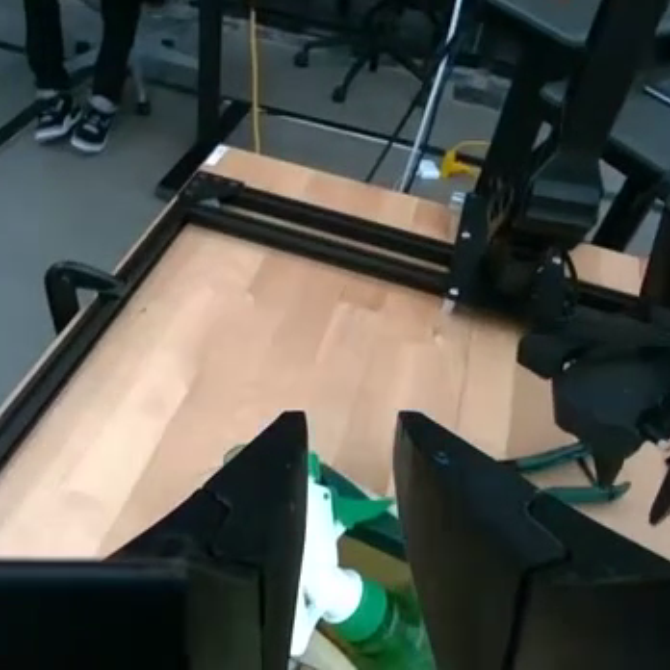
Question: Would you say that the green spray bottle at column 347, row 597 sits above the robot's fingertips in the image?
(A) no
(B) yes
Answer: (A)

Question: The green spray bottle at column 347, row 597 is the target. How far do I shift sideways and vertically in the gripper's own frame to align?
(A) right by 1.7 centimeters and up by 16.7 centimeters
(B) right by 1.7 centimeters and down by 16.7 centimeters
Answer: (B)

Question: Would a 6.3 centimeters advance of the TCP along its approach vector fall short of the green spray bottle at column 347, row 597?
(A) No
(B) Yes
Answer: (B)

